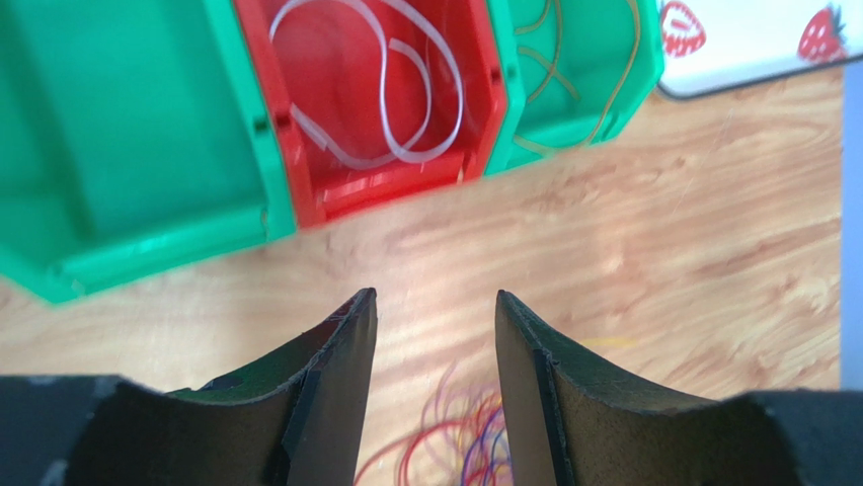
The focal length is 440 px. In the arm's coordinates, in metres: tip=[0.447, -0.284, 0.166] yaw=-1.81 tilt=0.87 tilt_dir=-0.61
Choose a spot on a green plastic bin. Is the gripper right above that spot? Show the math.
Green plastic bin: pixel (145, 184)
Going straight down, the gripper lands at: (345, 254)
Gap right in the image ≈ -0.111 m
Gap up in the image ≈ 0.042 m
Image right, in the arm's axes = (cos(yaw), sin(yaw)) = (cos(-1.81), sin(-1.81)) = (-0.237, -0.972)
Image up, in the arm's axes = (-sin(yaw), cos(yaw)) = (0.972, -0.237)
Move = gap right × image right + gap up × image up = -0.111 × (-0.237, -0.972) + 0.042 × (0.972, -0.237) = (0.067, 0.098) m
New position = tip + move = (0.447, -0.284) + (0.067, 0.098) = (0.514, -0.186) m
Length of the move = √(0.067² + 0.098²) = 0.119 m
Lined up (within 0.02 m)? 0.119 ≥ 0.02, so no
